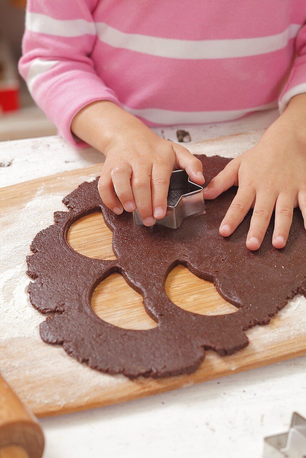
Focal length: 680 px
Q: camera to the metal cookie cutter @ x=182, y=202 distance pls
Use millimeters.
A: 542
